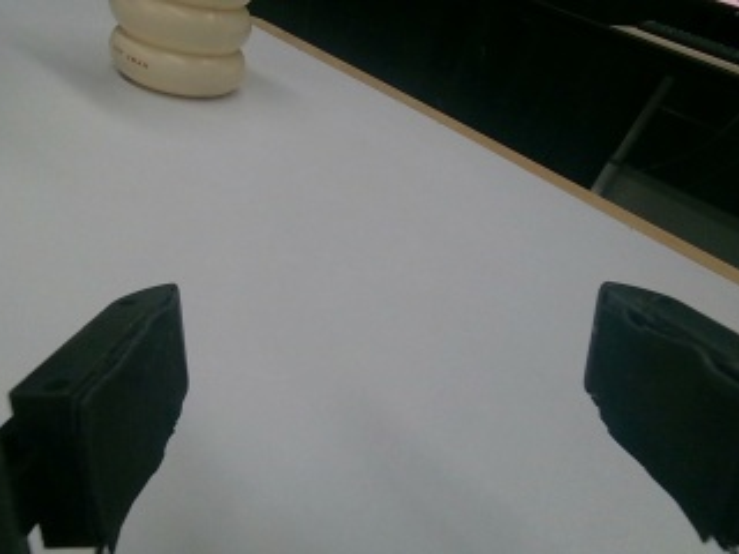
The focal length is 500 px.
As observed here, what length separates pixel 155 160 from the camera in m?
0.294

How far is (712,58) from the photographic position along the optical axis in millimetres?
1214

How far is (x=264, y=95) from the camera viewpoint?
42.9cm

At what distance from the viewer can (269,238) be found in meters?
0.265

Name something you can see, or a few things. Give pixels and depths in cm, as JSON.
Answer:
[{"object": "cup", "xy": [181, 42], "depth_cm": 34.7}]

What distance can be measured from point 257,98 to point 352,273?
23.2cm

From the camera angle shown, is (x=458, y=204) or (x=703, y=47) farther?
(x=703, y=47)

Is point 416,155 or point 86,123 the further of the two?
point 416,155

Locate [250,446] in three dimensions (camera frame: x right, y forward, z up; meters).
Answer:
(-0.040, 0.168, -0.058)

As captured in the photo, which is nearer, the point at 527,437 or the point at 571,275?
the point at 527,437

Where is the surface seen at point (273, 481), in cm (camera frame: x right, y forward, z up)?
(-3.1, 16.1, -6.6)

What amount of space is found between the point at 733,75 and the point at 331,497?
1190mm

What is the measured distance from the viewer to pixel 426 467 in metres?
0.183

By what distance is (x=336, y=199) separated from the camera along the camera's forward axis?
0.320m

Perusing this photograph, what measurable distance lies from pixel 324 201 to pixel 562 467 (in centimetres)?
19.6

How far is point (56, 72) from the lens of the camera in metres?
0.346

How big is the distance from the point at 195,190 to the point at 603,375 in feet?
0.801

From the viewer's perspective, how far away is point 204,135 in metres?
0.337
